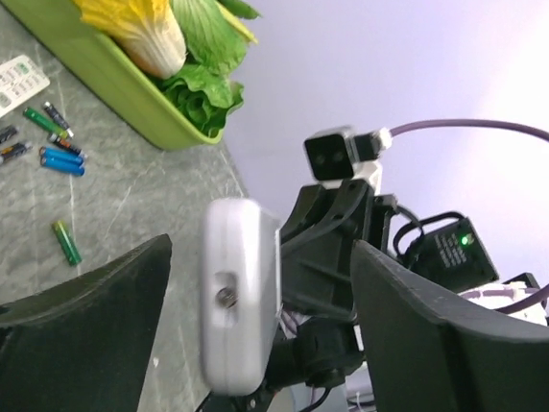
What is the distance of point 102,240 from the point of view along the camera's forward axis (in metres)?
0.39

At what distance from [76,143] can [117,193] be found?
0.232ft

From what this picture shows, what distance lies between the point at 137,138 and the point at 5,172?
21.0cm

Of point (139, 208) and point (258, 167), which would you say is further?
point (258, 167)

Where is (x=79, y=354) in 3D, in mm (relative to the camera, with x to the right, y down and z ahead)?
(-43, 33, 82)

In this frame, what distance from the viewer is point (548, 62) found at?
0.64 metres

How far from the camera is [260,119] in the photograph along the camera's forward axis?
2.635ft

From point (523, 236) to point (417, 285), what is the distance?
0.73 metres

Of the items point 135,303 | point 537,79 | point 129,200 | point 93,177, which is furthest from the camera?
point 537,79

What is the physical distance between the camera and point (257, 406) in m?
0.50

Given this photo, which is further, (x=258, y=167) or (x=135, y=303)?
(x=258, y=167)

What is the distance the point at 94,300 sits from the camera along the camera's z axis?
3.46 inches

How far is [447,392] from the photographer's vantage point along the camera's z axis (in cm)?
6.6

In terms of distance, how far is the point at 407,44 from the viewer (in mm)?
696

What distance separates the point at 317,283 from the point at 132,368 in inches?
5.76

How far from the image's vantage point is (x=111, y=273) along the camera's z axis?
103 millimetres

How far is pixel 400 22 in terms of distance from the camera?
69.4 cm

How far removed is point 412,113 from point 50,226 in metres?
0.63

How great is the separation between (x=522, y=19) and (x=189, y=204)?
0.65 metres

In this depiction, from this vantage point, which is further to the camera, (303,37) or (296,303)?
(303,37)

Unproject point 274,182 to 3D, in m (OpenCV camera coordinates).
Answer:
(0.001, -0.050, 0.814)

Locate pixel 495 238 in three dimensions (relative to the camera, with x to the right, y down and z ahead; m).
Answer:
(0.417, 0.062, 0.701)

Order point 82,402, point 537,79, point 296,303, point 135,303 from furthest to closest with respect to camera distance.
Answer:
point 537,79 → point 296,303 → point 135,303 → point 82,402
